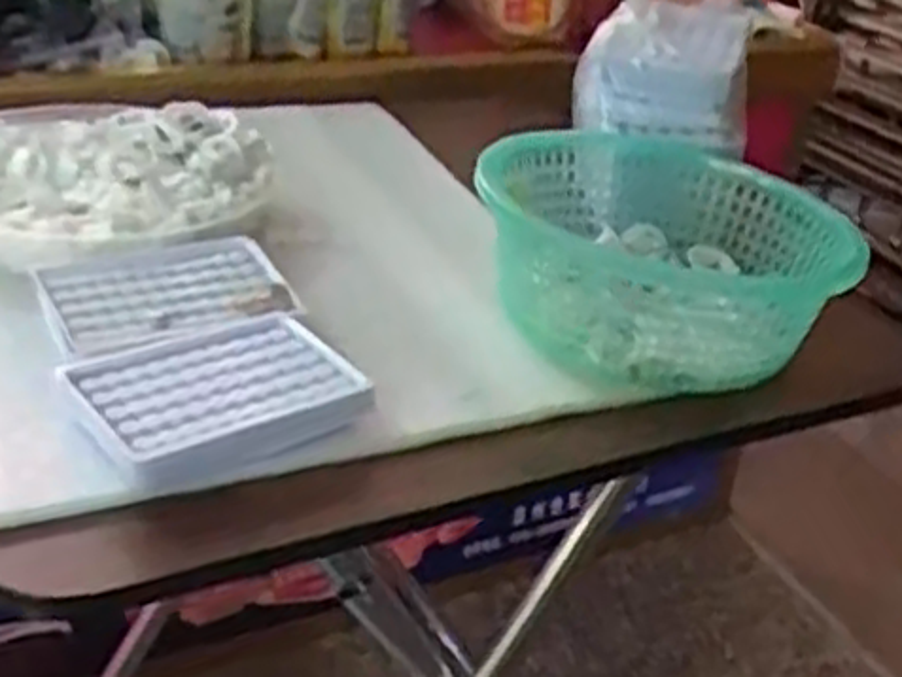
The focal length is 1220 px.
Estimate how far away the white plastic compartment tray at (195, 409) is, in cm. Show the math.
Endpoints: (89, 435), (358, 368)
Physical size ≈ 14.4 cm
Size in the image = √((358 - 89)² + (435 - 368)²) = 277 px
Distance from the camera = focal length × physical size / size in the image = 1220 × 14.4 / 277 = 63.4 cm
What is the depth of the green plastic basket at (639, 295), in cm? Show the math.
Endpoints: (476, 189), (869, 263)
Physical size ≈ 25.7 cm
Size in the image = √((869 - 476)² + (263 - 189)²) = 400 px
Distance from the camera = focal length × physical size / size in the image = 1220 × 25.7 / 400 = 78.4 cm
